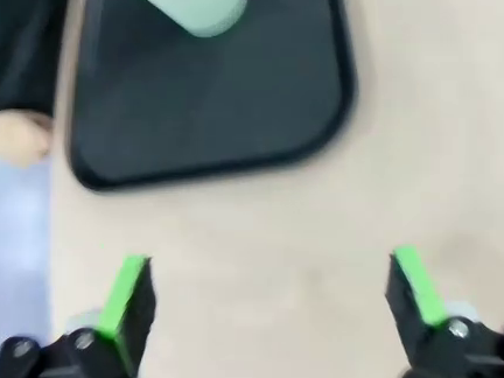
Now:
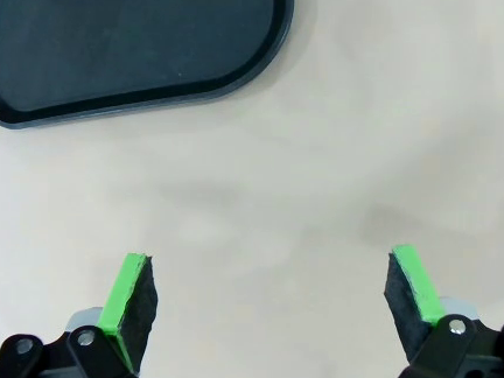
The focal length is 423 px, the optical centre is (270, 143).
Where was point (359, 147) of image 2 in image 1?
[418, 206]
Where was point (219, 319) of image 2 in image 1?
[290, 369]
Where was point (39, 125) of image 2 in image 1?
[126, 192]
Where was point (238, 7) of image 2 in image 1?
[308, 90]
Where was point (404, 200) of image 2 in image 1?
[459, 250]
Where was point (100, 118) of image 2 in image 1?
[184, 187]
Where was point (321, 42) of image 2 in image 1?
[380, 117]
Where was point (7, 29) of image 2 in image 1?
[95, 108]
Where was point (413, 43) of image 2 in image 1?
[459, 113]
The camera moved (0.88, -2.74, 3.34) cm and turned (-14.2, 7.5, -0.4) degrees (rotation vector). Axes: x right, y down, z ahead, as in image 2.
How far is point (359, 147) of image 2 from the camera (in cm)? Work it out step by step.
In image 1: (418, 206)
Lens distortion: too large to triangulate
Estimated depth ≈ 23.5 cm
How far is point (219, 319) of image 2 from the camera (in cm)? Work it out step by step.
In image 1: (290, 369)
Lens distortion: too large to triangulate
Estimated depth ≈ 25.1 cm
